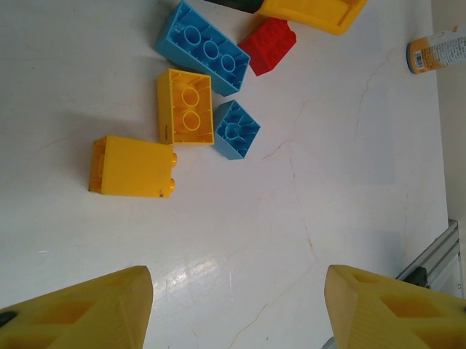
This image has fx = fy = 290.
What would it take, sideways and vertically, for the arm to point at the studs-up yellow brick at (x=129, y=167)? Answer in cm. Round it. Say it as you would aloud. Left six centimetres, then up one centimetre
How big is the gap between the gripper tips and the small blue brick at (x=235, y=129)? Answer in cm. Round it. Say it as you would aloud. Fifteen centimetres
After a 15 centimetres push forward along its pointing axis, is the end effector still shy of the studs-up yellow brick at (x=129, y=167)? Nope
